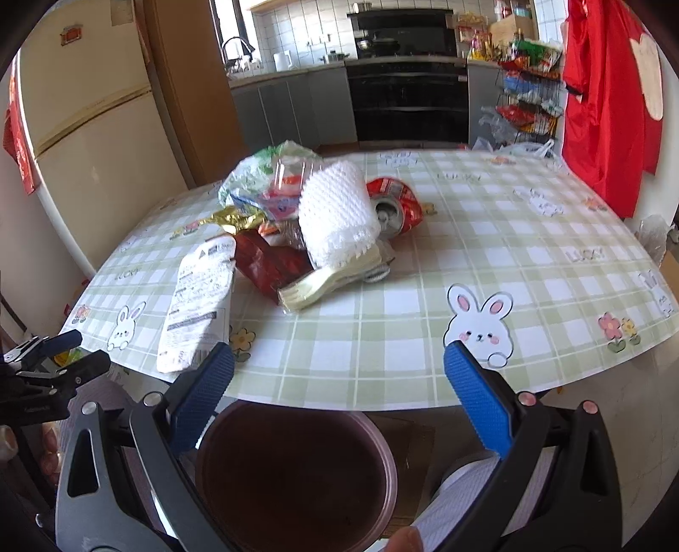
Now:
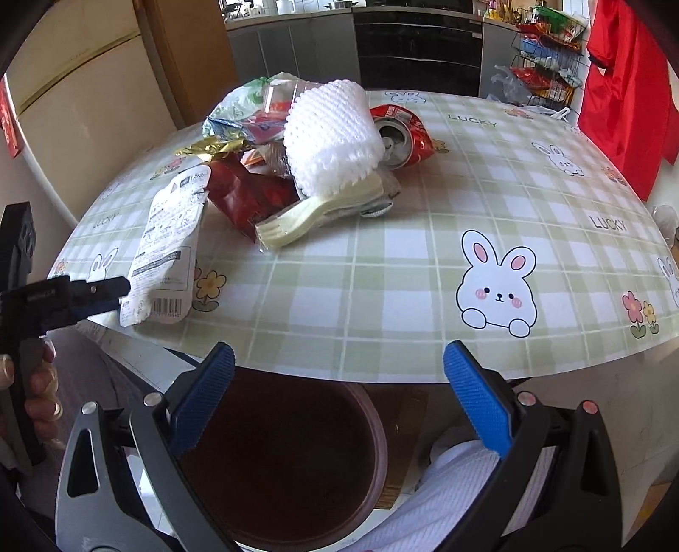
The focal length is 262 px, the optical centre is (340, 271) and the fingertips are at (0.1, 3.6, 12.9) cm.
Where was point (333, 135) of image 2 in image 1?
[340, 219]
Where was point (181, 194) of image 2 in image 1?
[210, 261]
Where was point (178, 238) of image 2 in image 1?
[212, 300]
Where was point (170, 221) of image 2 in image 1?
[201, 284]
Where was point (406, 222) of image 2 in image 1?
[401, 283]
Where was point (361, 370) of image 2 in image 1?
[370, 403]
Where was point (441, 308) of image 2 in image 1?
[431, 351]
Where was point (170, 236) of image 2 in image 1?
[204, 298]
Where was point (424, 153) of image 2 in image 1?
[414, 222]
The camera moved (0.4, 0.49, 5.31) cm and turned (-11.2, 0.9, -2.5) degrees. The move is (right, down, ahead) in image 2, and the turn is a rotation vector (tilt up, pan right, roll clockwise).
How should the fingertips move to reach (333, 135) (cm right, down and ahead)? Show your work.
In image 1: (340, 219)
Lens distortion: too large to triangulate
Estimated depth: about 17.1 cm
Right of the camera: about -0.5 cm
Down from the camera: about -9.8 cm
From the fingertips = (right, down, depth) - fingertips = (-0.5, -9.8, 17.1) - (0.1, 3.6, 12.9) = (-0.6, -13.4, 4.2) cm
Between the fingers? no
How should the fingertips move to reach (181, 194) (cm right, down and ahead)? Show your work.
In image 1: (210, 261)
Lens distortion: too large to triangulate
Estimated depth: about 22.7 cm
Right of the camera: about -16.4 cm
Down from the camera: about -8.0 cm
From the fingertips = (right, down, depth) - fingertips = (-16.4, -8.0, 22.7) - (0.1, 3.6, 12.9) = (-16.5, -11.6, 9.8) cm
Between the fingers? no
